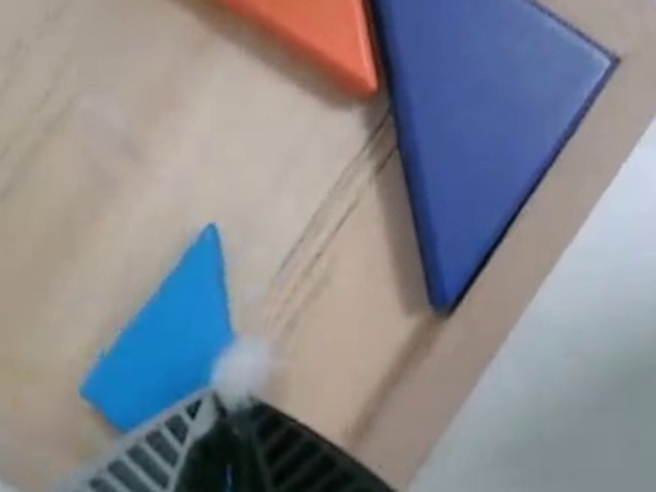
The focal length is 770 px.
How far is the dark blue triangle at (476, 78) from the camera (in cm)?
11.7
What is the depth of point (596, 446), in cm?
13.0
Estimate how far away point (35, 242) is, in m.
0.13
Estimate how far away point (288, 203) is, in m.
0.13
